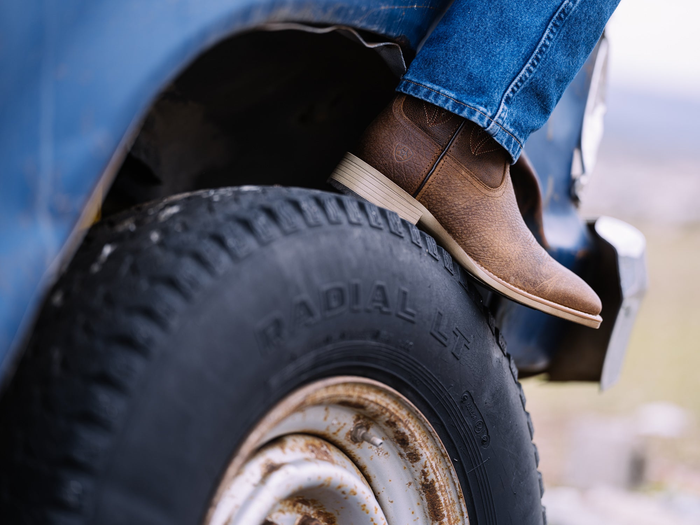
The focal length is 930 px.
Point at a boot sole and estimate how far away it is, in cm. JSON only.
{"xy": [422, 218], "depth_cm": 95.5}
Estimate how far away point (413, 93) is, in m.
0.92
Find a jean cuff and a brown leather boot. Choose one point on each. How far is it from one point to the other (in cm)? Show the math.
Jean cuff: pixel (464, 112), depth: about 90.2 cm
Brown leather boot: pixel (461, 203), depth: about 95.8 cm
Difference in the image plane: about 8.4 cm
Depth difference = 95.8 - 90.2 = 5.6 cm
Distance = sqrt(difference in the image plane^2 + depth difference^2) = sqrt(8.4^2 + 5.6^2) = 10.1 cm
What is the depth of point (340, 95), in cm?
107.2
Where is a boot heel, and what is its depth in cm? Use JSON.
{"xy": [374, 187], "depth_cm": 93.8}
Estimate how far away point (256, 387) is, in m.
0.72
